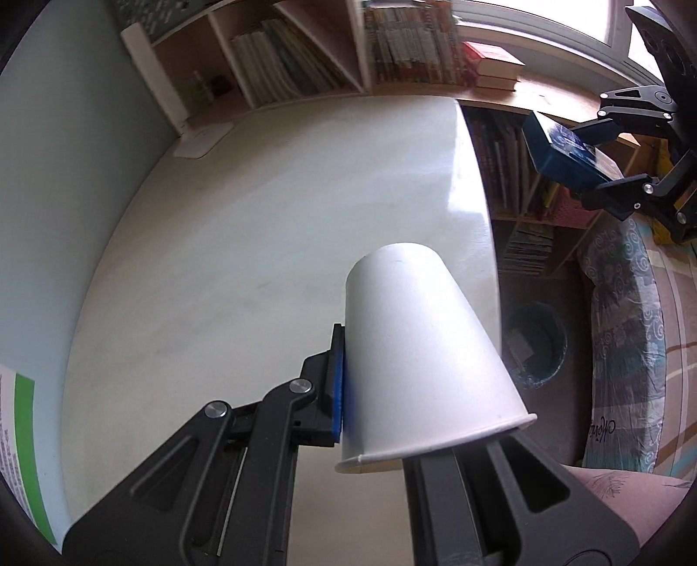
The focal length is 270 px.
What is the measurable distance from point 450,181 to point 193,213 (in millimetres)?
374

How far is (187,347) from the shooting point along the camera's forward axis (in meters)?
0.254

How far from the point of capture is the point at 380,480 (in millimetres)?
166

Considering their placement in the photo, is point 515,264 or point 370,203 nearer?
point 370,203

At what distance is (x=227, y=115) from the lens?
0.526m

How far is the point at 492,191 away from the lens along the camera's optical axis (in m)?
0.701

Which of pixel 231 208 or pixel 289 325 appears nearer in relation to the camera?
pixel 289 325

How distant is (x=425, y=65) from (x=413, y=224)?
420 millimetres

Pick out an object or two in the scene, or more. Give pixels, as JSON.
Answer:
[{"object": "white paper cup", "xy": [414, 348]}]

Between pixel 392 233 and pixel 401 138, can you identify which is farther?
pixel 401 138

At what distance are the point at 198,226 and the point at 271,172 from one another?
13.4 cm

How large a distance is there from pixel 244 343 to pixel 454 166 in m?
0.322

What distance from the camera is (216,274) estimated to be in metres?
0.294

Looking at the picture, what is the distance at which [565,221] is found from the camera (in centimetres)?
61.9

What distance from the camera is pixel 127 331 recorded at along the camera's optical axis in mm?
283

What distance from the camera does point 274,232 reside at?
0.305m

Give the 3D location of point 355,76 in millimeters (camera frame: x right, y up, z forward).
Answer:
(11, 376, 413)

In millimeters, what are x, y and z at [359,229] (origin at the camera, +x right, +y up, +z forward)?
(11, 46, 284)
